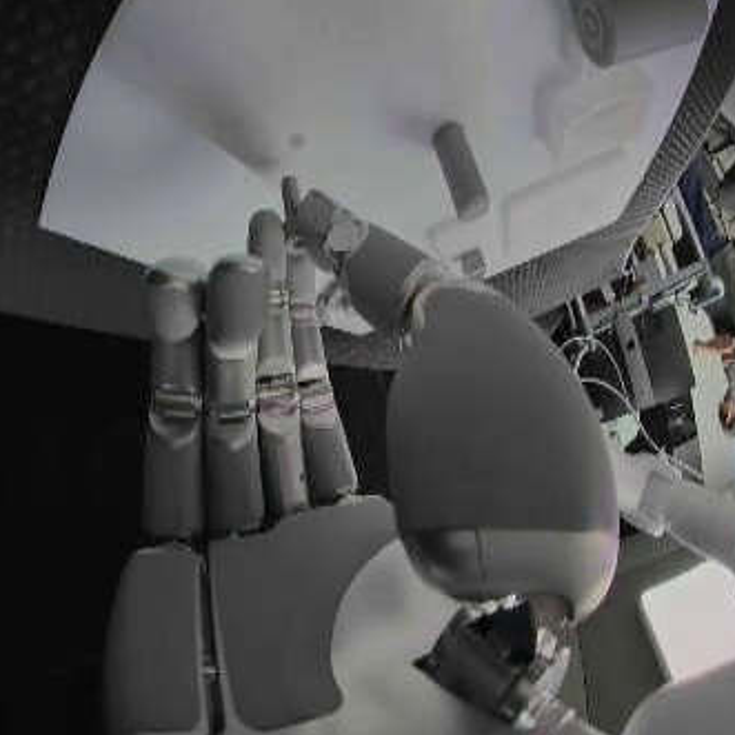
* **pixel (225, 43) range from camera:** 6.6 centimeters
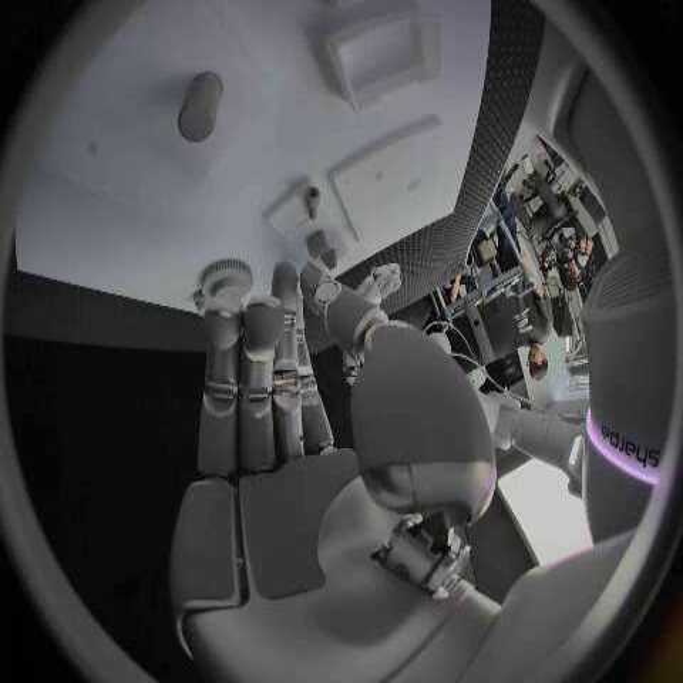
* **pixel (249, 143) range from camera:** 9.6 centimeters
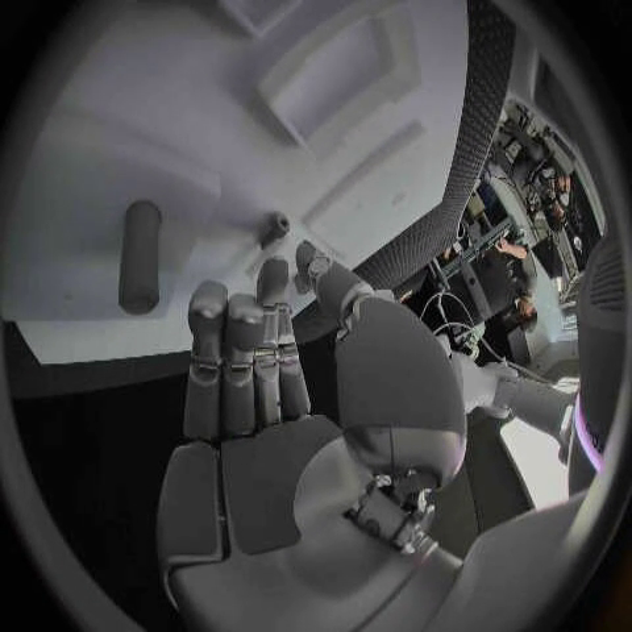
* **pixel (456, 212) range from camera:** 27.9 centimeters
